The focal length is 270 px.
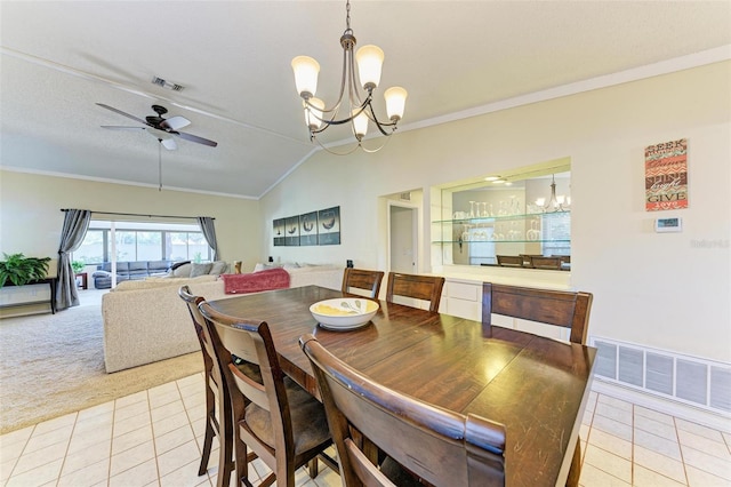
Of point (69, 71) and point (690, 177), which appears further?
point (69, 71)

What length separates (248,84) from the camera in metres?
2.80

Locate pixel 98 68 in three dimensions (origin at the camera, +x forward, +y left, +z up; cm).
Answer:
(260, 258, 170)

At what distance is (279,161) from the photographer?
18.2ft

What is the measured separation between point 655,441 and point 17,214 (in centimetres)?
859

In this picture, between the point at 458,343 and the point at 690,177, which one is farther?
the point at 690,177

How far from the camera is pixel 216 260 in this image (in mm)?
6652

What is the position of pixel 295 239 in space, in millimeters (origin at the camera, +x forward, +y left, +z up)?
(6000, 1570, 89)

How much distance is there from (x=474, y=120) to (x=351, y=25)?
1.64m

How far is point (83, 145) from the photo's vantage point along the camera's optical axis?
14.0 feet

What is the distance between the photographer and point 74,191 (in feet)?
16.9

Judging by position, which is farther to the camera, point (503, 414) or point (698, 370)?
point (698, 370)

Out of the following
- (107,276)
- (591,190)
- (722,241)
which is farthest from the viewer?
(107,276)

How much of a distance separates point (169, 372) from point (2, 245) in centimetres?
490

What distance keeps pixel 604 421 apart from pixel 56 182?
8370 millimetres

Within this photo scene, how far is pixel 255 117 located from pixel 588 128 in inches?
145

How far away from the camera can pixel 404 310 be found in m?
1.59

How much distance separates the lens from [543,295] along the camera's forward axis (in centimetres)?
123

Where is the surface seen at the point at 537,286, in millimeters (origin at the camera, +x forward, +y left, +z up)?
(2428, -1555, -387)

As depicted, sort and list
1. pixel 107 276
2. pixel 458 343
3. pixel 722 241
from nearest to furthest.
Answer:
pixel 458 343 < pixel 722 241 < pixel 107 276

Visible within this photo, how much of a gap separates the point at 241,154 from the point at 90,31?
2920mm

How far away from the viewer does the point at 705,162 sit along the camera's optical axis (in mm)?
1799

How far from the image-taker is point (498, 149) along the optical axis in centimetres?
275
